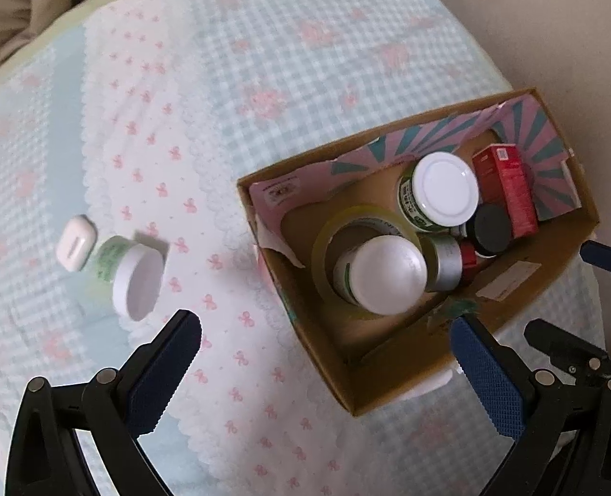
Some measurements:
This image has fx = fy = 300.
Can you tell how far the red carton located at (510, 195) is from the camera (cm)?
Roughly 24.2 cm.
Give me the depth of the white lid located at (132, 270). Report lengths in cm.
It's roughly 21.4 cm from the lens.
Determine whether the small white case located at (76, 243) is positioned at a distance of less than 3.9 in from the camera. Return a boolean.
false
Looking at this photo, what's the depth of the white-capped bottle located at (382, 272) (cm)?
Roughly 16.1 cm from the viewpoint.
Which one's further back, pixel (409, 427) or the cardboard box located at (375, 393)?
pixel (409, 427)
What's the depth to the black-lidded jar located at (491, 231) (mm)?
The camera is 235 mm from the black-lidded jar located at (491, 231).
